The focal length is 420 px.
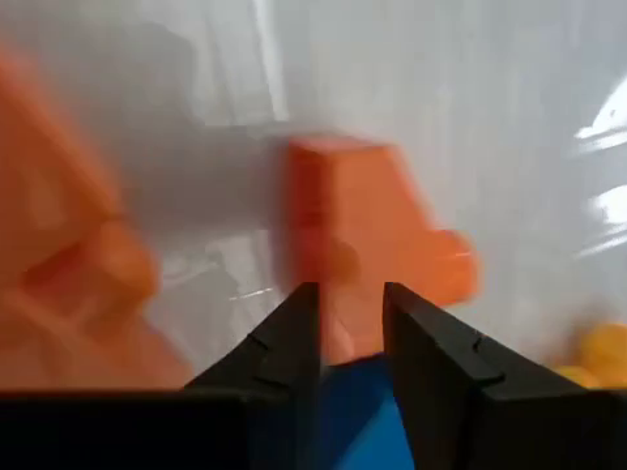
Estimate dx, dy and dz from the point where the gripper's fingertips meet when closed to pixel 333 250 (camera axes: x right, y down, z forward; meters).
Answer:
(-0.004, -0.014, 0.011)

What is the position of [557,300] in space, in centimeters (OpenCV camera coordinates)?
(12.3, 3.3, 21.4)

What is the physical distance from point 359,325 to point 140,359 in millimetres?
64

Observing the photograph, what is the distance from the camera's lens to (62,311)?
10.5 cm

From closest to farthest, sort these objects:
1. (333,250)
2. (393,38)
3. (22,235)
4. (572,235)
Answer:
1. (22,235)
2. (333,250)
3. (393,38)
4. (572,235)

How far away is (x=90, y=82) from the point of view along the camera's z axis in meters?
0.11

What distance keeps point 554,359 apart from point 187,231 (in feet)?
0.68

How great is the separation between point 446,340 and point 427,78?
107 mm

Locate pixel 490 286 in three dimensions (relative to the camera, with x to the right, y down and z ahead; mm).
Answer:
(80, 23, 193)

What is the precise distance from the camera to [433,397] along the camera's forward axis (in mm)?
72

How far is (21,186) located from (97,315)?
0.120 ft

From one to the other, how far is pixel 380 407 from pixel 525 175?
11.4cm

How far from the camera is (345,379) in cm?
16.2

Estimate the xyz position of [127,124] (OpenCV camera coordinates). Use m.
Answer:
(-0.052, -0.031, 0.118)

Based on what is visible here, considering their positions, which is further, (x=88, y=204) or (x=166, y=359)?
(x=166, y=359)

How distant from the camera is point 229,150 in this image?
5.15 inches

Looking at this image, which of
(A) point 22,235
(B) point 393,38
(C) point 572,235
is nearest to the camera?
(A) point 22,235

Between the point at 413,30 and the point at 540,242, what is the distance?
11.5 cm

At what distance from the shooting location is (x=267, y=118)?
0.434 feet

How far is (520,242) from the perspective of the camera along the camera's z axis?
0.19 m

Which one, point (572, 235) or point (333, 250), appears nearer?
point (333, 250)

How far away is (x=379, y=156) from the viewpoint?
0.12 m

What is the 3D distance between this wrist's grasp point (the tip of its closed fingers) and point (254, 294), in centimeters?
5.0

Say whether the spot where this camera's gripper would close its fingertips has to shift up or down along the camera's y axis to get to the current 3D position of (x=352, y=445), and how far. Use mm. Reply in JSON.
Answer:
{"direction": "down", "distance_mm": 53}

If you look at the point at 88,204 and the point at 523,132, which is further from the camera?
the point at 523,132

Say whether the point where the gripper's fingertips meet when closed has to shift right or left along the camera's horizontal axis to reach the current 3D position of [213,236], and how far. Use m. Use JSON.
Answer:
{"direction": "left", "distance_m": 0.042}

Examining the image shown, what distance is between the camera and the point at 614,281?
22.7 centimetres
